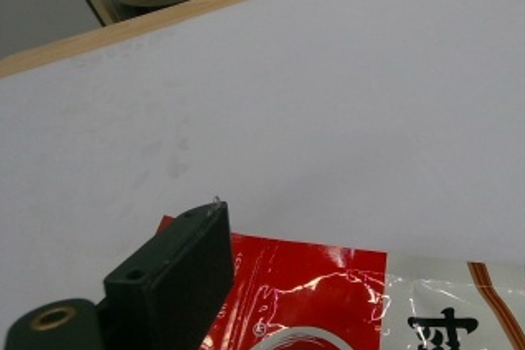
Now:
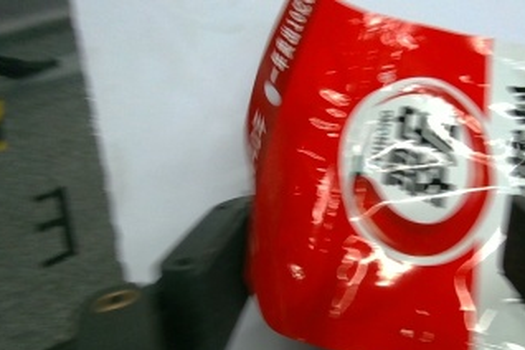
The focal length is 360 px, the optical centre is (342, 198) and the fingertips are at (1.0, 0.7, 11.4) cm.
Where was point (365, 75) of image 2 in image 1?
[232, 331]
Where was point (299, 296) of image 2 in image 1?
out of view
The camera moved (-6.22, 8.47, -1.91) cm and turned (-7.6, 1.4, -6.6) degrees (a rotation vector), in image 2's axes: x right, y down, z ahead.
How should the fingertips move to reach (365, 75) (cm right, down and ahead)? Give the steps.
Same point in image 1: (232, 331)
Lens distortion: small
With the camera's turn undone = (232, 331) rotated by (7.6, -1.4, 6.6) degrees = (215, 267)
Disparity in y = 267 - 75 = 192 px
Pixels from centre = 267 - 198 = 69 px
Depth = (focal length * move down - pixels from centre * move ahead) / disparity = (360 * 8.47 - 69 * (-1.91)) / 192 = (3049.2 - (-131.79)) / 192 = 3180.99 / 192 = 16.6 cm
Right of the camera = (x - centre x) * depth / focal length = (365 - 342) * 16.6 / 360 = 1.1 cm
Down from the camera = (y - centre y) * depth / focal length = (75 - 198) * 16.6 / 360 = -5.7 cm
From the fingertips = (right, down, depth) - fingertips = (1.1, -5.7, 16.6) - (1.0, 0.7, 11.4) = (0.1, -6.4, 5.2) cm
Would the fingertips close on that exact spot? no
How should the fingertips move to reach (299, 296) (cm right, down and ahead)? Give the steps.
Same point in image 1: out of view, so can't triangulate
Depth by eye: about 12.0 cm
Right of the camera = (x - centre x) * depth / focal length = (299 - 342) * 12.0 / 360 = -1.4 cm
Down from the camera = (y - centre y) * depth / focal length = (296 - 198) * 12.0 / 360 = 3.3 cm
From the fingertips = (right, down, depth) - fingertips = (-1.4, 3.3, 12.0) - (1.0, 0.7, 11.4) = (-2.4, 2.6, 0.6) cm
Would the fingertips close on that exact spot? no
